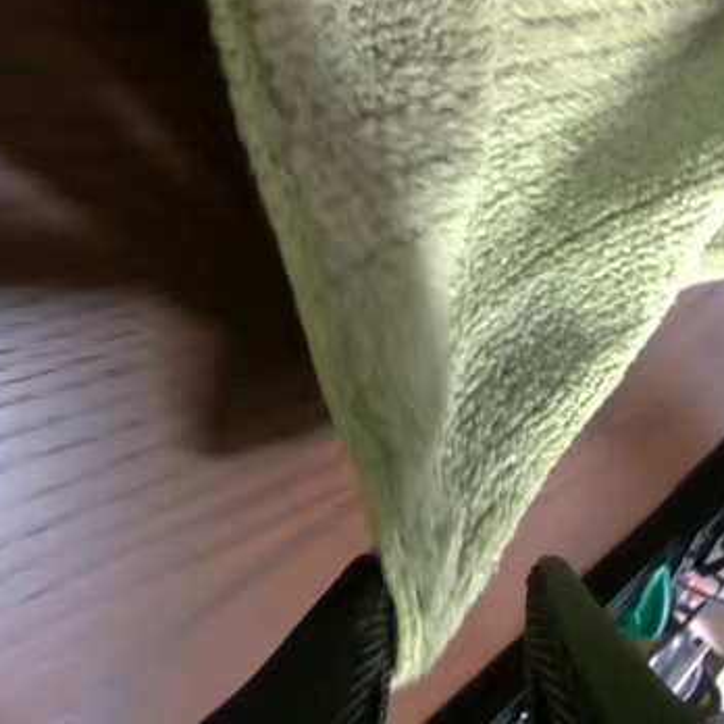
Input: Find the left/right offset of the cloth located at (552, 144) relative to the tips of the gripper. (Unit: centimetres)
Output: 2.0 centimetres right
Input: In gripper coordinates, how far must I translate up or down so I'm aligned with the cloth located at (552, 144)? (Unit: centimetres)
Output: 5.1 centimetres up
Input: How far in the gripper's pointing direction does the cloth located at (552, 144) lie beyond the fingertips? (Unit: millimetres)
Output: 64 millimetres
